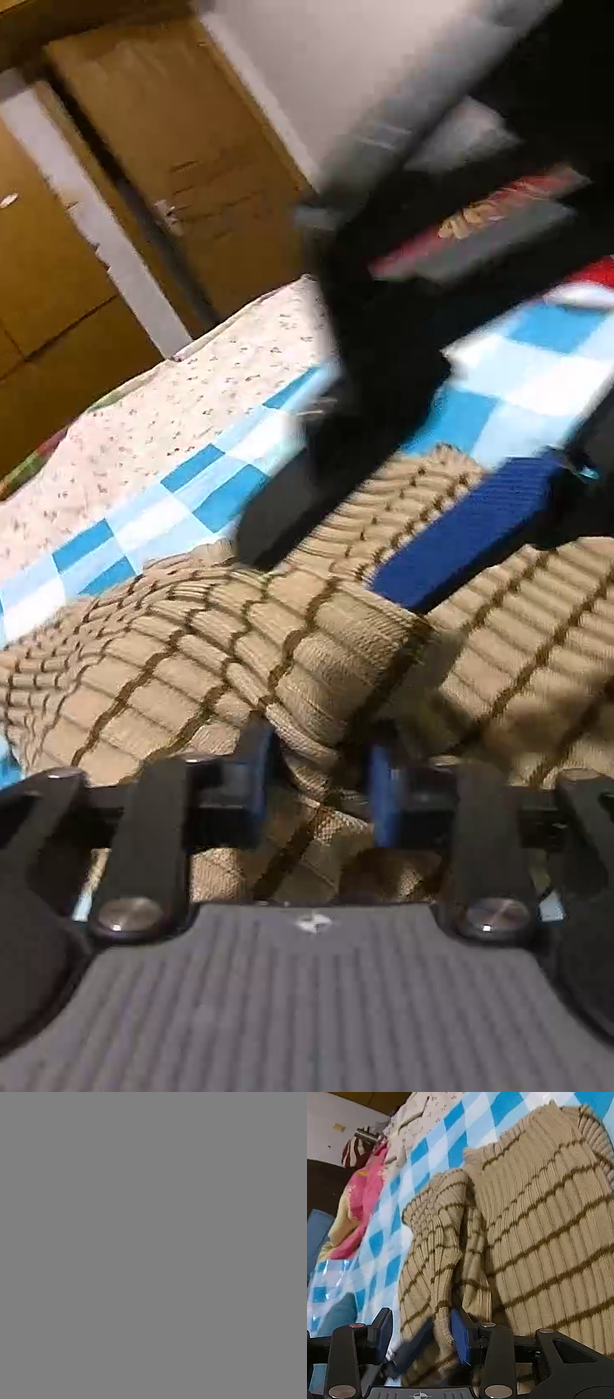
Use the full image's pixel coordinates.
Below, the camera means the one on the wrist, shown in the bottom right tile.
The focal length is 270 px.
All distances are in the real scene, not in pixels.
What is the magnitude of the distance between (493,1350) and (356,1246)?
3.043ft

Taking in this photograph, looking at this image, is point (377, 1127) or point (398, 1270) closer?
point (398, 1270)

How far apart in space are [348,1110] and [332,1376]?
2.501 meters

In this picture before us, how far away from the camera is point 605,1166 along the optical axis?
6.14 inches

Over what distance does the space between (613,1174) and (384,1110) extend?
99.23 inches

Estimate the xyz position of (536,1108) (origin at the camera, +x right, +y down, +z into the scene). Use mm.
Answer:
(80, -134, 232)

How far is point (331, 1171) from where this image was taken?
147.6 cm

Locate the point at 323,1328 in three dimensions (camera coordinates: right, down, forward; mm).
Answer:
(-347, 215, 593)

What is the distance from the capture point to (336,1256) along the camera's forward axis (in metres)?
0.890

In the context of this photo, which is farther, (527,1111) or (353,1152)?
(353,1152)

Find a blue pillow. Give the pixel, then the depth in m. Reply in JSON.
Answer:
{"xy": [307, 1245], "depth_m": 1.087}

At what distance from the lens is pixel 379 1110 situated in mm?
2201

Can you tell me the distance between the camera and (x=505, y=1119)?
30.1cm

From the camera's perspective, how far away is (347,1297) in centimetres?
64.7

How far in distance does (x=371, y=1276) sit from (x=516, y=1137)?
477 millimetres

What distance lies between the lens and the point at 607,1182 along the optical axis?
0.143 meters

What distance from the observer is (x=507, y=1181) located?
0.776 feet

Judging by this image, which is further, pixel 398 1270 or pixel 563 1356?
pixel 398 1270
